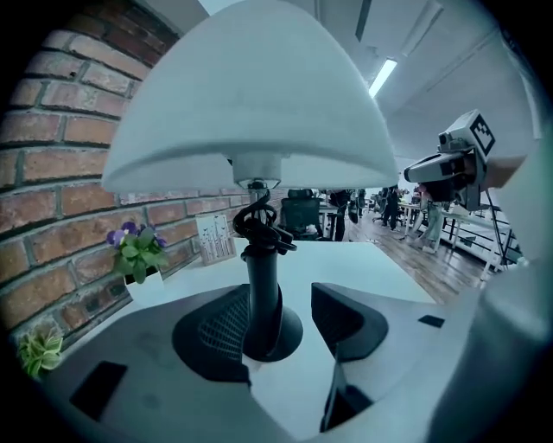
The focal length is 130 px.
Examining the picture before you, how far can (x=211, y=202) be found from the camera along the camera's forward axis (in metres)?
0.45

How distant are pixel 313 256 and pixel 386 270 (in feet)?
0.69

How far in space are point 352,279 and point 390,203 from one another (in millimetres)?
4005

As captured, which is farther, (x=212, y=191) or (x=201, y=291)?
(x=212, y=191)

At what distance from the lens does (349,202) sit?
2198mm

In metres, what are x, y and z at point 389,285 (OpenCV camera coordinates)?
(0.244, 0.142, 0.217)

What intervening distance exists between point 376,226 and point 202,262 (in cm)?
433.3

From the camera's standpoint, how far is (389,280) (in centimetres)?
23.2

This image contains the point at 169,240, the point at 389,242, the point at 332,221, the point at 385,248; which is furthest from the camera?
the point at 389,242

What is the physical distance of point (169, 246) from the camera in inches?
10.99

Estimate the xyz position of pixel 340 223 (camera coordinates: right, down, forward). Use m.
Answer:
(1.167, 0.049, 2.281)

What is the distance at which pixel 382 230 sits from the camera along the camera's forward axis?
290.4 cm

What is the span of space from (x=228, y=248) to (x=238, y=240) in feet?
0.48

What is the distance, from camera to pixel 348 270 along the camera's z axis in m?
0.30

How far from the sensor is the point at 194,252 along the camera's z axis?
1.192 ft

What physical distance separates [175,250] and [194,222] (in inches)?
4.14

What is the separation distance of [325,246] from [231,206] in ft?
1.43

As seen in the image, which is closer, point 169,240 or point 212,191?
point 169,240

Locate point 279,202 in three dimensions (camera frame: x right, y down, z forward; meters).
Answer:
(0.021, -0.242, 1.640)

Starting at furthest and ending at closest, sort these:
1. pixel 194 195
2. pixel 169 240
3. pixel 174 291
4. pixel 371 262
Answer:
pixel 194 195 → pixel 371 262 → pixel 169 240 → pixel 174 291

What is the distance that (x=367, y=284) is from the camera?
23.8 cm

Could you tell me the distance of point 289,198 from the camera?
171.2cm

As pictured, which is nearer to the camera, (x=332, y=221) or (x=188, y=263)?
(x=188, y=263)
